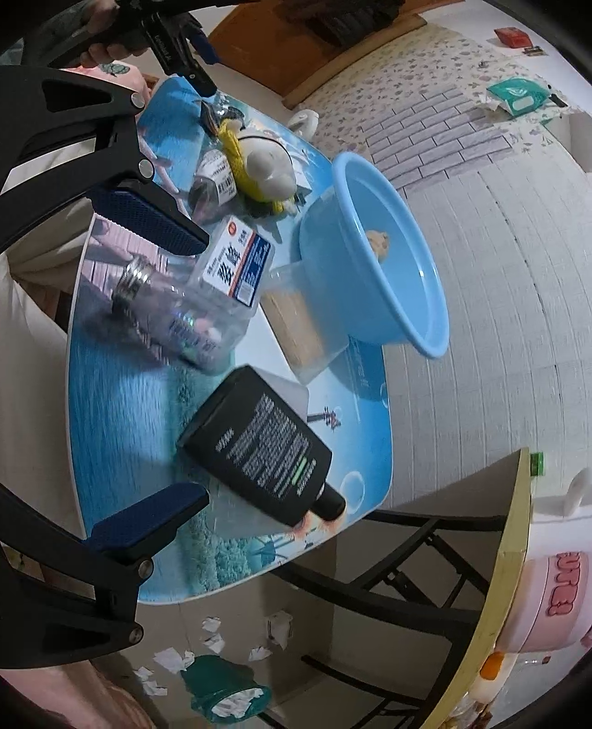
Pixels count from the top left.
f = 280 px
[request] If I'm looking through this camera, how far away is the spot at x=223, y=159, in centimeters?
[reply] 18.1 centimeters.
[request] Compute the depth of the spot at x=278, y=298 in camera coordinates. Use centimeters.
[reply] 23.0 centimeters.
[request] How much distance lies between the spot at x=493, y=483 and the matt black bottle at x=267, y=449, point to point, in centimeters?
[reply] 72.4 centimeters.
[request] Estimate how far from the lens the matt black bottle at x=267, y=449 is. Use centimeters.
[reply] 14.6 centimeters.
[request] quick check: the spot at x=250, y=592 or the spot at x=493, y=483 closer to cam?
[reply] The spot at x=493, y=483.
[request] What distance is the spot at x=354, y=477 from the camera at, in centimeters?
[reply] 28.1 centimeters.
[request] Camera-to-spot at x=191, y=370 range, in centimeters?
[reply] 17.8 centimeters.
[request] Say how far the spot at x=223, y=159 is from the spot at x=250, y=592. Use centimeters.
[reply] 104.2 centimeters.
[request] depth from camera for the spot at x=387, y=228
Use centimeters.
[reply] 35.2 centimeters.
